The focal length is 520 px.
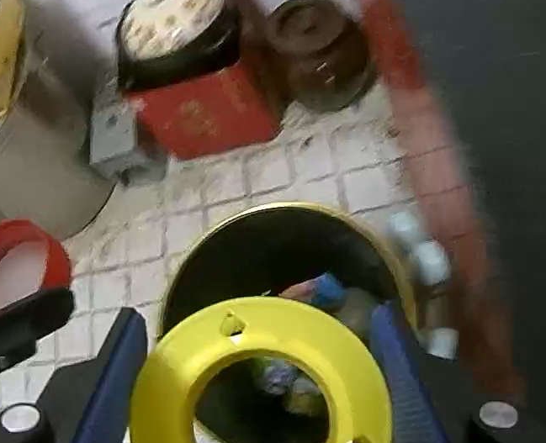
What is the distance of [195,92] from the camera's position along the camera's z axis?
3.091ft

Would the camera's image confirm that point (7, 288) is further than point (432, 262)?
No

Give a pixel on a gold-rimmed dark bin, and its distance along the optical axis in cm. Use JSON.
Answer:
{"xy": [258, 229], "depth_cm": 54.4}

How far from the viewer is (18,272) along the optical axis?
0.184 m

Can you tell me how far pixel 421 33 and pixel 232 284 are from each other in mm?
427

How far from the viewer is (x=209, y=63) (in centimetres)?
89.9

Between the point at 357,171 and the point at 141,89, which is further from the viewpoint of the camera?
the point at 357,171

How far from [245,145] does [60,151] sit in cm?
40.4

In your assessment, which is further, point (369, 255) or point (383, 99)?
point (383, 99)

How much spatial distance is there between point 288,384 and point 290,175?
0.553 meters

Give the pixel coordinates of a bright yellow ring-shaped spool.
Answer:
(260,423)

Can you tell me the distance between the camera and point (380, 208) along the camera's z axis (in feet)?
3.315

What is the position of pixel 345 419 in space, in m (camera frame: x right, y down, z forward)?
(0.016, 0.044, 0.107)

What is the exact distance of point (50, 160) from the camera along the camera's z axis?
1001 millimetres

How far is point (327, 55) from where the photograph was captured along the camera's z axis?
95.5 centimetres

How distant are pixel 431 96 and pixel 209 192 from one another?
3.085 feet

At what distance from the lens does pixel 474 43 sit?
0.211 metres

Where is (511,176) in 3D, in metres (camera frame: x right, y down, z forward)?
(0.094, -0.016, 0.186)

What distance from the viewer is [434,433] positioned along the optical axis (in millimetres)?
78
